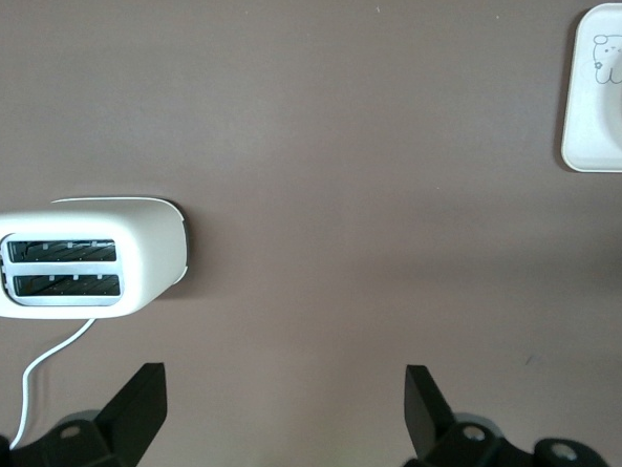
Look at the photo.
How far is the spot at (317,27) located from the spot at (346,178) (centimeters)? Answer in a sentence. Measured point to point, the spot at (317,27) and the spot at (346,178) are 21 cm apart.
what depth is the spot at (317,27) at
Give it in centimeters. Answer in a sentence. In camera coordinates, the spot at (317,27) has a depth of 56 cm.
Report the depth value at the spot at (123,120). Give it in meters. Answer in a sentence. Looking through the camera, the spot at (123,120) is about 0.59 m away.
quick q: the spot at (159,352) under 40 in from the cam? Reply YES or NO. YES.
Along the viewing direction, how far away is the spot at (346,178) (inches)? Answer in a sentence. From where the picture was taken, the spot at (346,178) is about 24 in away.
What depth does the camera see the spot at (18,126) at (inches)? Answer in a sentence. The depth of the spot at (18,126) is 24 in.
